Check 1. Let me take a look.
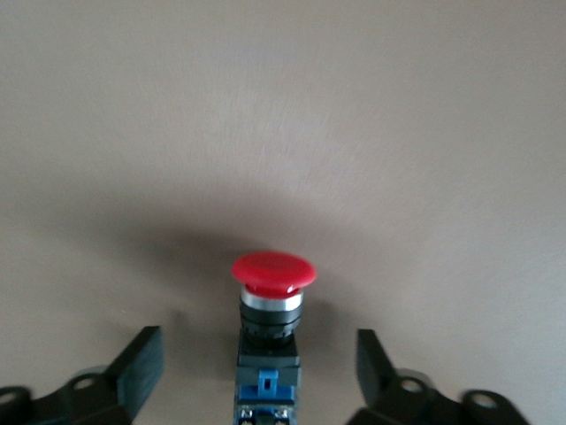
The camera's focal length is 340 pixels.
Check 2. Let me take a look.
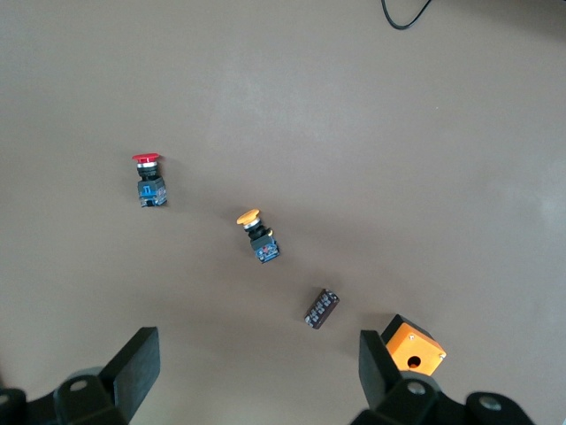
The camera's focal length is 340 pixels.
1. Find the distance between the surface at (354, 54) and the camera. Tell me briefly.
Around 0.509 m.
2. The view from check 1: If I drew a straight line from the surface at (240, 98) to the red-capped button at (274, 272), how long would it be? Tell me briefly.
It comes to 0.089 m.
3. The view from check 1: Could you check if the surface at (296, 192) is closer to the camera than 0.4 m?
Yes
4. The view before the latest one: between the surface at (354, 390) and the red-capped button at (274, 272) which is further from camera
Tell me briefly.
The surface at (354, 390) is further away.
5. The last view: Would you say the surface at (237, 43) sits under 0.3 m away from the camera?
No
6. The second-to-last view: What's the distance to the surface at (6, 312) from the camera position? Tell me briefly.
Around 0.173 m.
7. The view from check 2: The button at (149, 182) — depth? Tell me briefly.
Somewhere near 0.507 m.
